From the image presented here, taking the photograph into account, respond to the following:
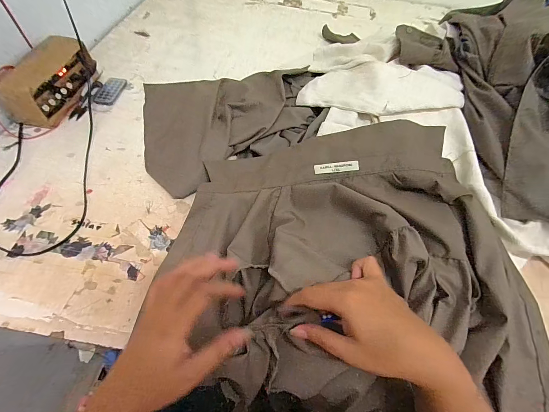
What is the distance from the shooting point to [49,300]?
1.128 ft

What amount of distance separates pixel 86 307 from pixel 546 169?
0.67 metres

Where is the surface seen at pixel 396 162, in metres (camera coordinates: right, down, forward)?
(0.184, -0.065, 0.400)

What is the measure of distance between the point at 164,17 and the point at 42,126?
486 millimetres

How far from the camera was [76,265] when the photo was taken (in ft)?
1.22

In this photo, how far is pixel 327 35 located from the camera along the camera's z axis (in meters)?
0.76

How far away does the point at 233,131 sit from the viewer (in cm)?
49.1

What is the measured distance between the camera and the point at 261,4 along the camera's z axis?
0.86m

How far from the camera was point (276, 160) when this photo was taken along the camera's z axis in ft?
1.47

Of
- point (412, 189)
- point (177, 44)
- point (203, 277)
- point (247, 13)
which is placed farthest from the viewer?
point (247, 13)

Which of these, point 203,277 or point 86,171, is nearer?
point 203,277

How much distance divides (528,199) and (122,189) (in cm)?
63.3

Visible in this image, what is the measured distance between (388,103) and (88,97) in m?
0.58

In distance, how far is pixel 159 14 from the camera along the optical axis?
77.3cm

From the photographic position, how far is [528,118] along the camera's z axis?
1.292 feet

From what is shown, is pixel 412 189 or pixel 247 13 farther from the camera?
pixel 247 13

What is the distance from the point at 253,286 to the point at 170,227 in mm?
172

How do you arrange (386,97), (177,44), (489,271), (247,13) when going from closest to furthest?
(489,271), (386,97), (177,44), (247,13)

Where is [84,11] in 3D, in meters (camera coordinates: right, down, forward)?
(-0.439, -0.448, 0.612)

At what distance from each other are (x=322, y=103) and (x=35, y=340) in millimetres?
829

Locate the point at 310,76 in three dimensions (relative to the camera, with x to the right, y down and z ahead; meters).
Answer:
(0.076, -0.271, 0.554)

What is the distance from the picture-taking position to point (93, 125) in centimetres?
50.8
